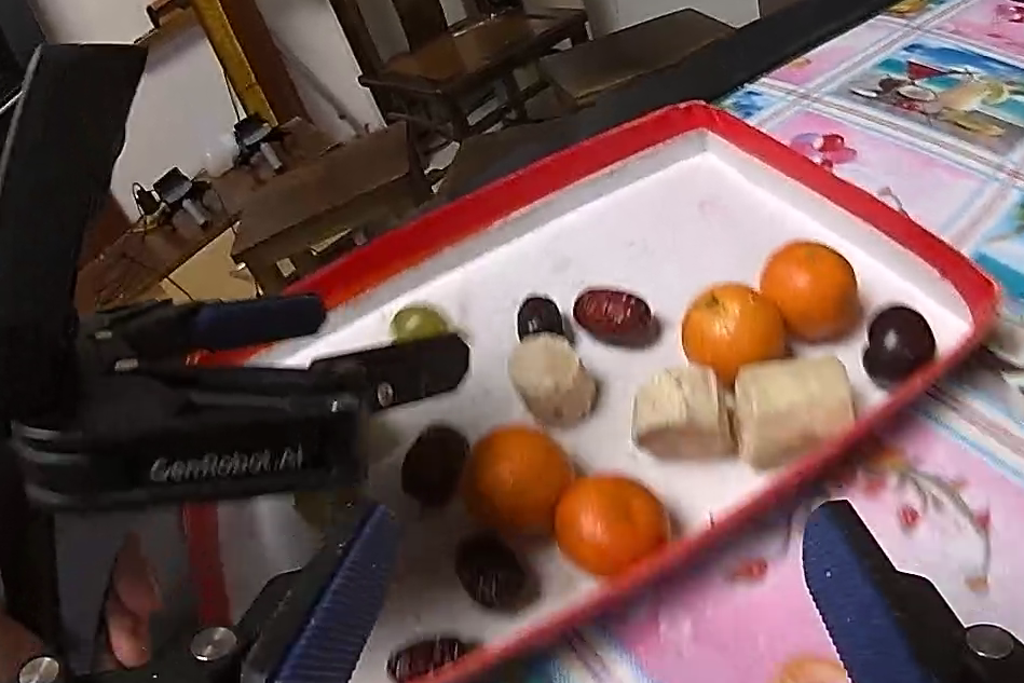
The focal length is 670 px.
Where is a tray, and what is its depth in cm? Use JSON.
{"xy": [677, 201], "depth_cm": 32.9}
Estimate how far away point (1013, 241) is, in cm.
26.0
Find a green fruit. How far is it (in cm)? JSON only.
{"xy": [407, 317], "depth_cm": 28.3}
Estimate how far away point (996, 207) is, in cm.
27.8
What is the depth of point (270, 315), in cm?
23.7
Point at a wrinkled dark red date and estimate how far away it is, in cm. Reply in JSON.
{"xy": [605, 313], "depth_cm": 25.7}
